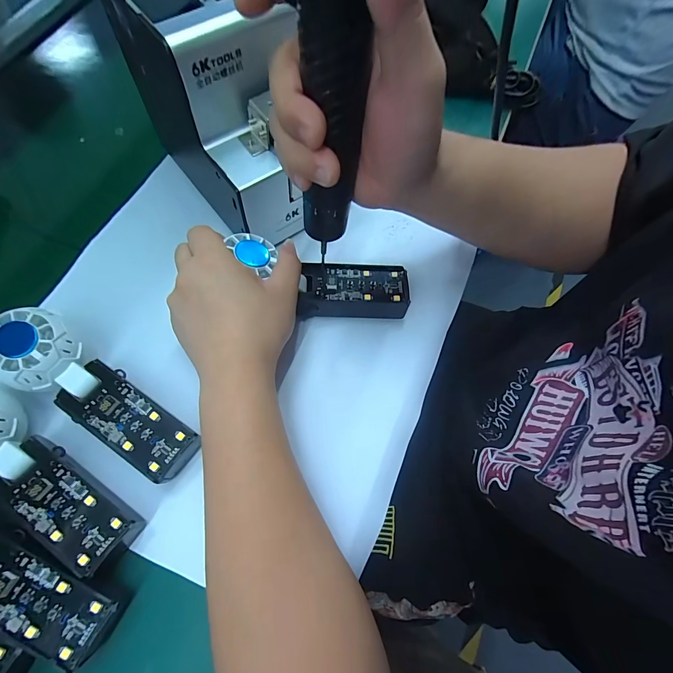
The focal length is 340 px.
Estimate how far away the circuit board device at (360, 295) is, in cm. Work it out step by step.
Endpoints: (298, 293), (409, 293)
True size: about 10.1 cm
Apparent size = 409 - 298 = 111 px
Distance from the camera = focal length * true size / apparent size = 340 * 10.1 / 111 = 30.9 cm
